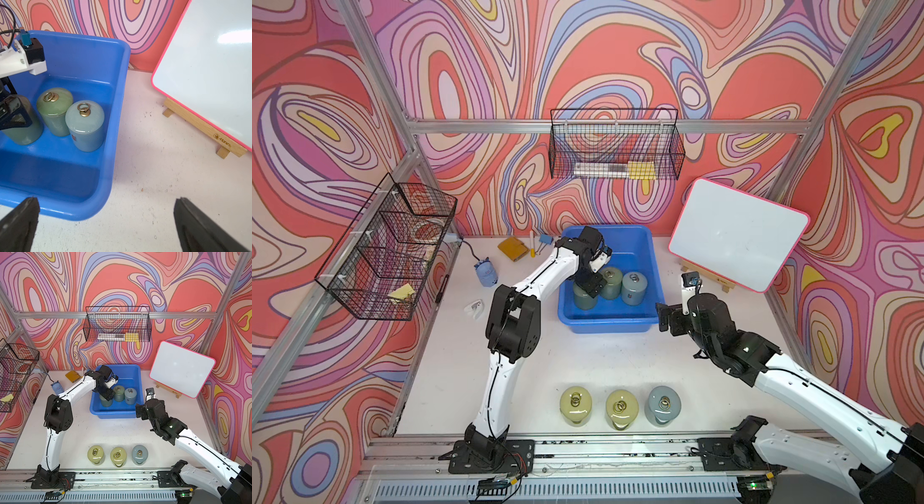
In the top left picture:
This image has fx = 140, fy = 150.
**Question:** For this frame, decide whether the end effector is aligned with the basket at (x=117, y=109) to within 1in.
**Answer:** Yes.

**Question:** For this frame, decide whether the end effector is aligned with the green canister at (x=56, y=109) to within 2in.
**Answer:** No.

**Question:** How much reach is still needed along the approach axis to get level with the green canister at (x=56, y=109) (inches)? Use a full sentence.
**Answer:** Only counting the approach direction, the green canister at (x=56, y=109) is forward of the fingertip plane by 8.5in.

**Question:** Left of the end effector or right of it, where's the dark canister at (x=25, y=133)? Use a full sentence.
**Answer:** From the hand's current position, the dark canister at (x=25, y=133) is to the left.

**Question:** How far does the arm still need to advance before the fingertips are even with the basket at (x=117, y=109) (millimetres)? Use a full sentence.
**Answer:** Moving straight along its axis, the tool tip reaches the level of the basket at (x=117, y=109) after 180mm.

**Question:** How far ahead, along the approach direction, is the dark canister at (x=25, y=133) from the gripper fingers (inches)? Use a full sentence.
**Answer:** The approach-axis offset between the TCP and the dark canister at (x=25, y=133) is 8.4in.

